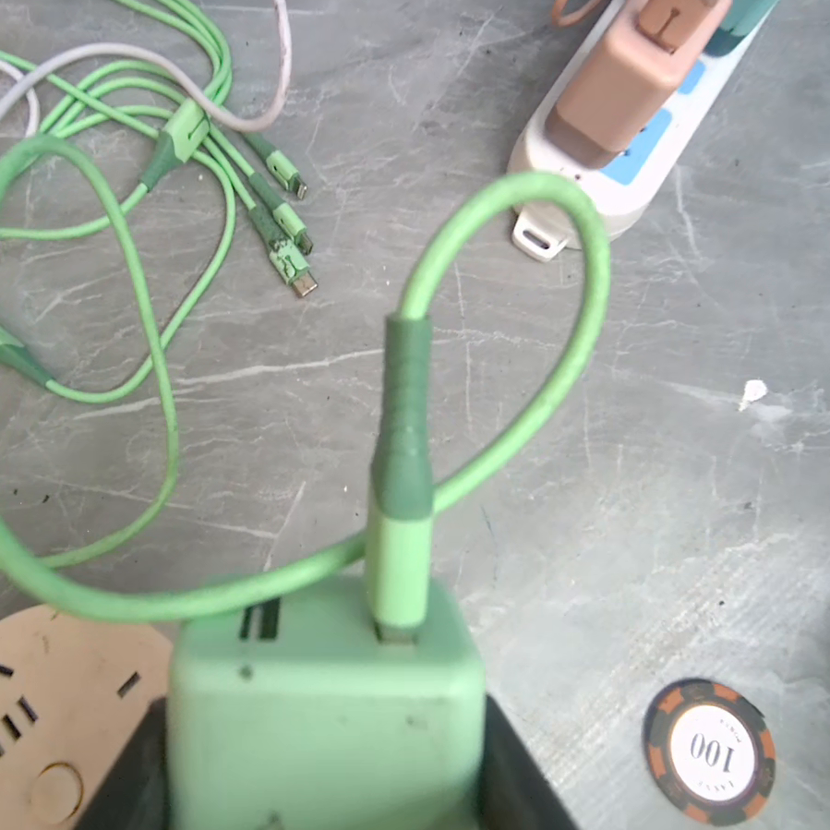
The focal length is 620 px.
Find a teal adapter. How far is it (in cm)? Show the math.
Position in the image: (323, 721)
Edges: (166, 758), (481, 761)
Apparent span = sqrt((481 - 166)**2 + (761 - 758)**2) = 315 px
Actual span ~ 3.9 cm
Distance = focal length * actual span / apparent span = 620 * 3.9 / 315 = 7.7 cm
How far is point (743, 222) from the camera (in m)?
0.24
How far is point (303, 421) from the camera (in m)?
0.23
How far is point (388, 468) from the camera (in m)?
0.08
